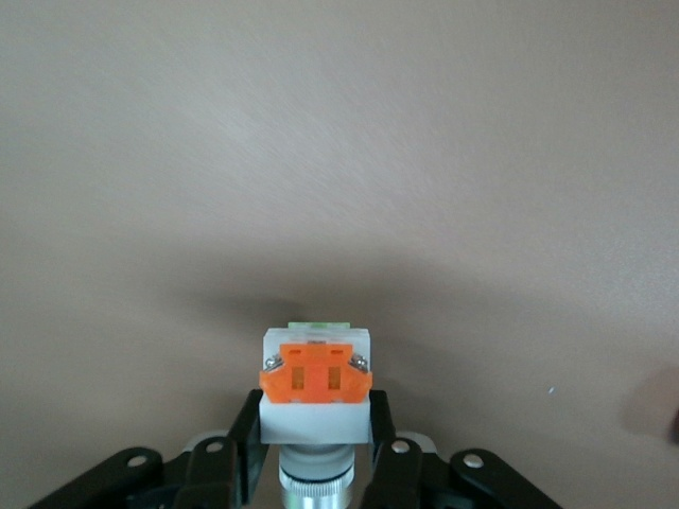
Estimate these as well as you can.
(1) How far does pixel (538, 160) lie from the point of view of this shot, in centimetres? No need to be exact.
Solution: Around 18 centimetres.
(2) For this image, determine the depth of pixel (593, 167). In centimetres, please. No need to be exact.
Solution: Around 18 centimetres.
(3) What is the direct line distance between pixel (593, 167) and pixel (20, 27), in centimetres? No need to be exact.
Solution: Around 24 centimetres.
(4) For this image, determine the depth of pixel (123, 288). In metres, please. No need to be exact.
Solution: Around 0.18 metres.
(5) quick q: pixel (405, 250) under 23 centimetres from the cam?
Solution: Yes.
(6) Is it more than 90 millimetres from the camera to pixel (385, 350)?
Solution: Yes.
